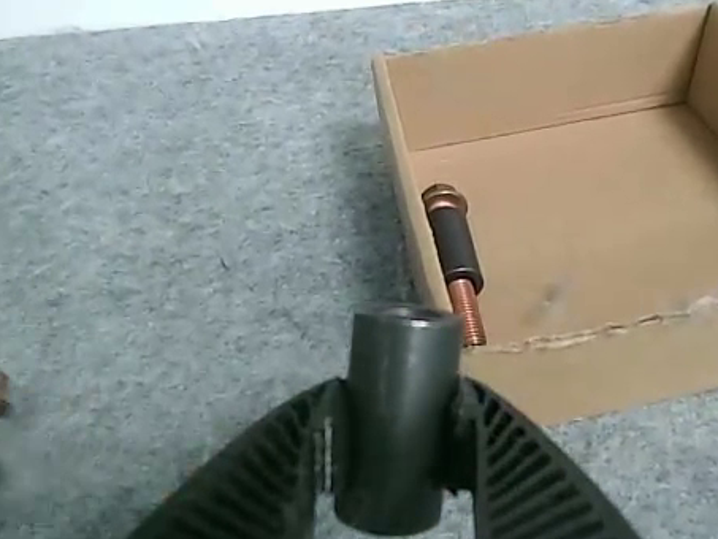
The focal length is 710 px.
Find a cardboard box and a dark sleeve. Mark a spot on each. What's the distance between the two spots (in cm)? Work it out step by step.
Cardboard box: pixel (669, 335), depth ≈ 20.0 cm
Dark sleeve: pixel (392, 349), depth ≈ 10.9 cm
Offset across the image ≈ 7.3 cm
Depth offset = 20.0 − 10.9 = 9.1 cm
Distance = √(offset across the image² + depth offset²) = √(7.3² + 9.1²) = 11.7 cm
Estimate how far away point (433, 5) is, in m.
0.431
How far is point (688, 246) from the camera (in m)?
0.273
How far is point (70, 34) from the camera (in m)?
0.433
